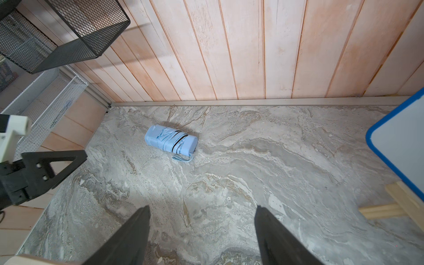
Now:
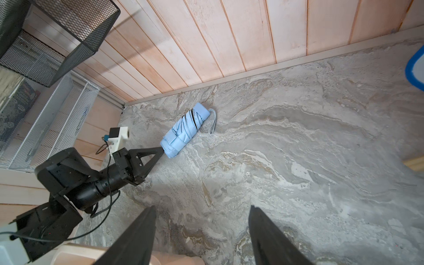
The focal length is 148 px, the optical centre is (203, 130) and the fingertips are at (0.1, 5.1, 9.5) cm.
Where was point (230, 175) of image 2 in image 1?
[212, 198]
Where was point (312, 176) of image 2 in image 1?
[286, 210]
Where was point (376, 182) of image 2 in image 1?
[337, 224]
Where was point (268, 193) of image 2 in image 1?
[245, 221]
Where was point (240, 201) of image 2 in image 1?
[218, 225]
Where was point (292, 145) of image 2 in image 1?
[271, 177]
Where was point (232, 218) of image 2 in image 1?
[209, 242]
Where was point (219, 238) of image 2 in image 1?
[193, 261]
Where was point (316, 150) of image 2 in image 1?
[291, 186]
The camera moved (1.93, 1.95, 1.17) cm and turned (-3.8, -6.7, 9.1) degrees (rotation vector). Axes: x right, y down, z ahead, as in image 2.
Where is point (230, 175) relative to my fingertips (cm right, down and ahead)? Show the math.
In image 1: (212, 198)
Lens distortion: small
With the camera's turn undone = (212, 198) rotated by (3.8, 6.7, -9.1) degrees = (239, 184)
Parallax in x = 239 − 230 = 9 px, too small to triangulate
Depth by eye ≈ 31.7 cm
Right of the camera ≈ 5.8 cm
Down from the camera ≈ 9.0 cm
Offset = (right, down, depth) − fingertips = (5.8, 9.0, 31.7) − (0.1, 5.1, 9.5) = (5.7, 3.9, 22.2) cm
Is that point where the fingertips would close? no
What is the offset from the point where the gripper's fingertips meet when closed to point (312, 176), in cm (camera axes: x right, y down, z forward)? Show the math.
In image 1: (286, 210)
Lens distortion: small, but non-square pixels can throw off triangulation
Depth by eye ≈ 24.5 cm
Right of the camera ≈ 18.1 cm
Down from the camera ≈ 7.2 cm
Offset = (right, down, depth) − fingertips = (18.1, 7.2, 24.5) − (0.1, 5.1, 9.5) = (18.0, 2.1, 15.0) cm
Is that point where the fingertips would close? no
